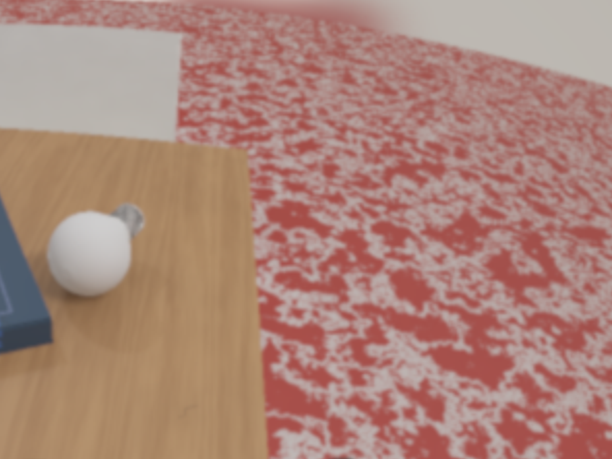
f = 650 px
Please tell me the depth of the spot at pixel (x=189, y=123) as seen from the camera. [feet]
roughly 8.0 feet
Distance of the spot at pixel (x=364, y=350) from the lens? [feet]
roughly 4.8 feet
The spot at pixel (x=311, y=286) is it farther from camera than the bulb near (x=94, y=249)?
yes
Camera-to-spot at pixel (x=73, y=251) range? [feet]
roughly 0.9 feet
What's the depth of the spot at pixel (x=582, y=218) in this frame? [feet]
roughly 8.0 feet
How much distance separates the camera from the spot at pixel (x=102, y=176)? [feet]
roughly 1.3 feet
For this image, determine the depth of the spot at pixel (x=265, y=147). [feet]
roughly 7.7 feet
